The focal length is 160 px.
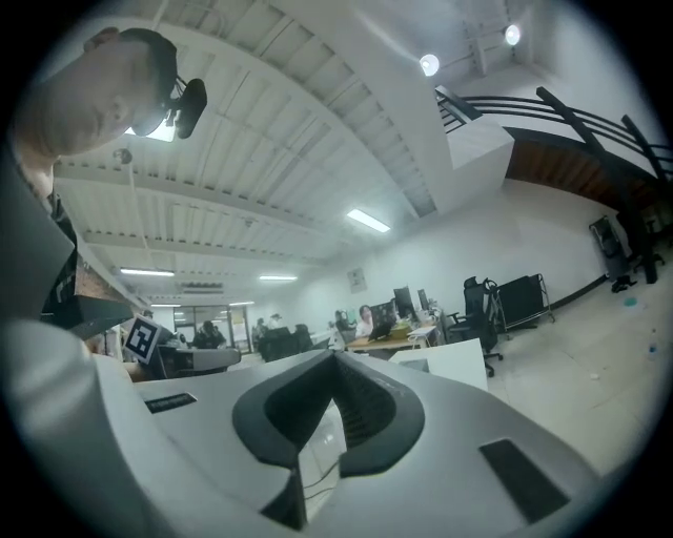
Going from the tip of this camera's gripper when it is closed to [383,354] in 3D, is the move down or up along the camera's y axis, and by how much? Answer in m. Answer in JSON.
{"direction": "down", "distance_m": 1.350}

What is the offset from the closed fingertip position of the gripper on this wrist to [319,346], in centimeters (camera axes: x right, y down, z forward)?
(-13.0, 60.3, 119.5)

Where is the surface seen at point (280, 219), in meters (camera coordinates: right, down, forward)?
(-0.966, -0.913, 2.659)

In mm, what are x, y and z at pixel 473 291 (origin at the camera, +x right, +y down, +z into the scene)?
(2611, 394, 2433)

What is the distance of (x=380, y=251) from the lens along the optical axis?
4297mm

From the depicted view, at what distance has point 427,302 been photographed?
9.901ft

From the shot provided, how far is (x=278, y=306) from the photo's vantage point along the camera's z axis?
6492 millimetres

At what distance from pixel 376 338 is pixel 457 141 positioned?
331.5 centimetres

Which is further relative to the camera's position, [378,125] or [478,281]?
[478,281]

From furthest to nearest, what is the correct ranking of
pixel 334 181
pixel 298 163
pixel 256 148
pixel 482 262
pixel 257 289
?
pixel 257 289 > pixel 482 262 > pixel 334 181 > pixel 298 163 > pixel 256 148

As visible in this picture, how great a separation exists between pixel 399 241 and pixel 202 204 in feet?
13.879

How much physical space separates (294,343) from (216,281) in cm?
424.3

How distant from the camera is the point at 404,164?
2.239 meters

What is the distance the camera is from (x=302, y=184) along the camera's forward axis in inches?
90.03

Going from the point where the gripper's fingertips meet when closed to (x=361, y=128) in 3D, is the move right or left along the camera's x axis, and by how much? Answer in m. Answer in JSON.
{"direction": "right", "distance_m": 0.332}

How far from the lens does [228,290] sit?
5.546 meters

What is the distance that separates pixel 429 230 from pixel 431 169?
5.999 feet

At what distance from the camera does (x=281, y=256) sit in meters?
4.468

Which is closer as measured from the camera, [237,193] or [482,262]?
[237,193]

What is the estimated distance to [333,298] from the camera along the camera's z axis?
500.7 cm

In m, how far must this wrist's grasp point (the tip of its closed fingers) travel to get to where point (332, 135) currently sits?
2.274

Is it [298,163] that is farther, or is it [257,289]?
[257,289]

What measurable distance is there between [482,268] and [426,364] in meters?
3.418

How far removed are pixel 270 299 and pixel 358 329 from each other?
16.620ft

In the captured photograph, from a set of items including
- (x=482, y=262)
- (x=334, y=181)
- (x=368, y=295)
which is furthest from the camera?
(x=368, y=295)

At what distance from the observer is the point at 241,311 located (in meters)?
5.755

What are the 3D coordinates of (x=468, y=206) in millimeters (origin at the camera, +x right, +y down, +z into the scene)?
(3179, -1533, 2992)
